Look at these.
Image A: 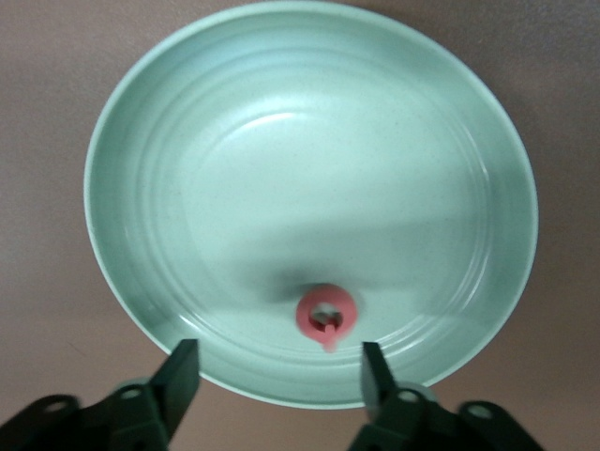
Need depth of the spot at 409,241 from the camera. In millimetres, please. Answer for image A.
176 millimetres
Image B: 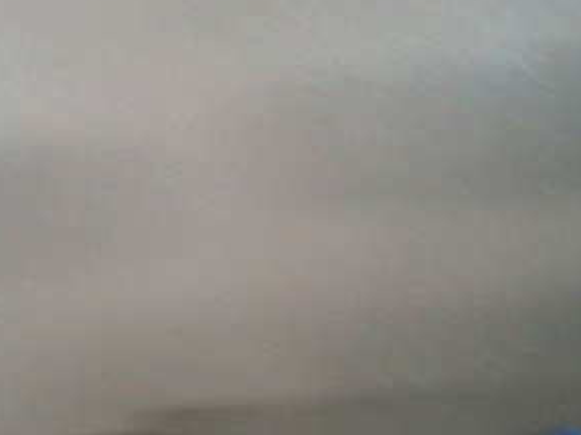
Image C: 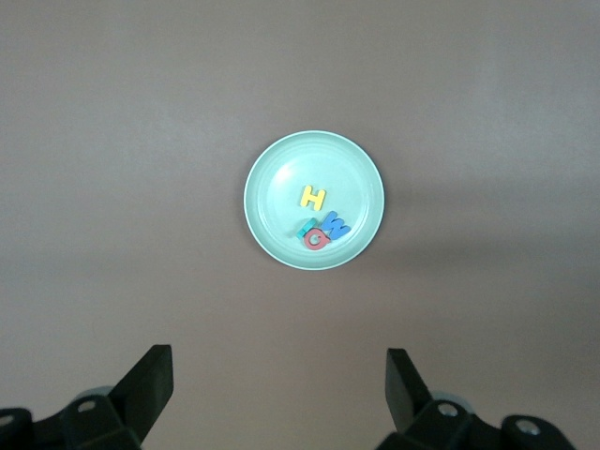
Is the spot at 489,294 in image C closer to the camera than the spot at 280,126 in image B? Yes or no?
No
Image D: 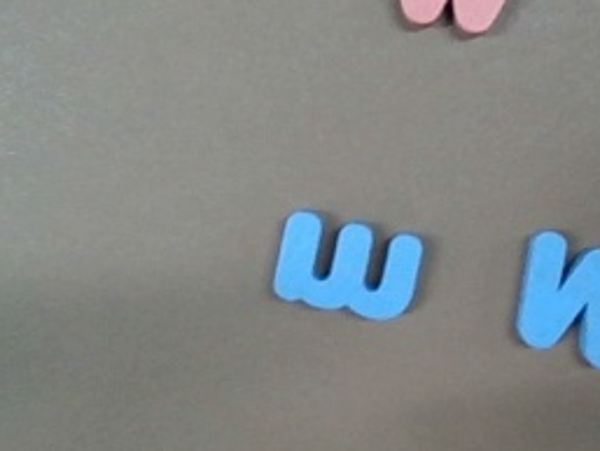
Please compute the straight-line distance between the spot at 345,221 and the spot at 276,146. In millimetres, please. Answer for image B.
24 millimetres
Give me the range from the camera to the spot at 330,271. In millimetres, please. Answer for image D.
250 millimetres
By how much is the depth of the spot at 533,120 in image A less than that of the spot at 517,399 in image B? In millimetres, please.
48 millimetres
